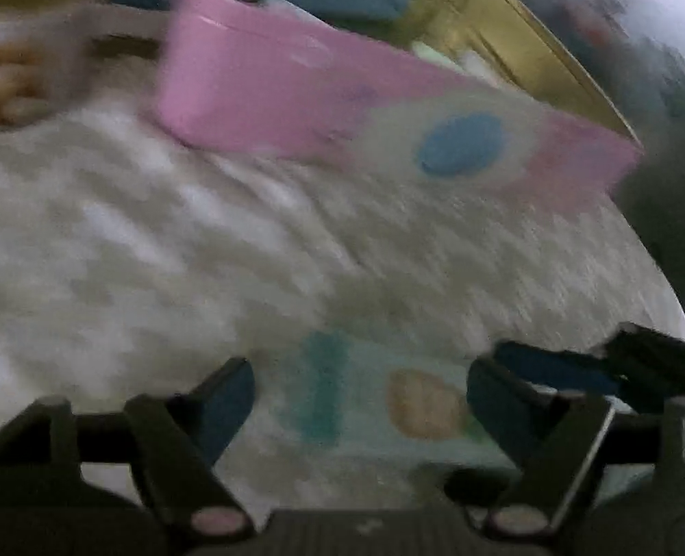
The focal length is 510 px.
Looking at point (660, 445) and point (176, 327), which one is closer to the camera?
point (660, 445)

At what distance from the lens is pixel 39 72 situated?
0.15m

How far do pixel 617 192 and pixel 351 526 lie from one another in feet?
1.78

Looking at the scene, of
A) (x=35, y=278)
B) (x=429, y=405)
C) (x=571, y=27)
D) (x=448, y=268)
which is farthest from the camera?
(x=571, y=27)

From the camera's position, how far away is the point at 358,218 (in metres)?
0.21

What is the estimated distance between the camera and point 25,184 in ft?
0.49

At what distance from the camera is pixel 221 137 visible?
0.647 ft

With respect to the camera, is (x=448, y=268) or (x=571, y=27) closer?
(x=448, y=268)

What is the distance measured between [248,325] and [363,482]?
6.1cm

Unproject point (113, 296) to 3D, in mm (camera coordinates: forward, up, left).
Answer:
(144, -6, 70)

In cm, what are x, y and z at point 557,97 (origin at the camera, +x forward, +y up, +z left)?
(35.5, 13.9, -16.7)

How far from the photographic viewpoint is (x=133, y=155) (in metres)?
0.18

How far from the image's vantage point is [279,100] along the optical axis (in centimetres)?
19.0

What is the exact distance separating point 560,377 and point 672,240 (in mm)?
373

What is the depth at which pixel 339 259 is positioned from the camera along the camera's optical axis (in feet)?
0.63

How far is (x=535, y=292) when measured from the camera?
0.804ft

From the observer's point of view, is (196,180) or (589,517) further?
(196,180)

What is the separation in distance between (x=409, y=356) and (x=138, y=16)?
0.22 metres

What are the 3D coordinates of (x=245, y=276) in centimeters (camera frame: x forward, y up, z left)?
(17.2, 0.0, 3.3)

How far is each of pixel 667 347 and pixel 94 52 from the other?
0.986 ft

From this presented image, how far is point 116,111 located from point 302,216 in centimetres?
8.9

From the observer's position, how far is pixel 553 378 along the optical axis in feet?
0.66

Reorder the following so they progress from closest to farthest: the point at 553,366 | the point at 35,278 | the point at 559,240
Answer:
the point at 35,278 → the point at 553,366 → the point at 559,240
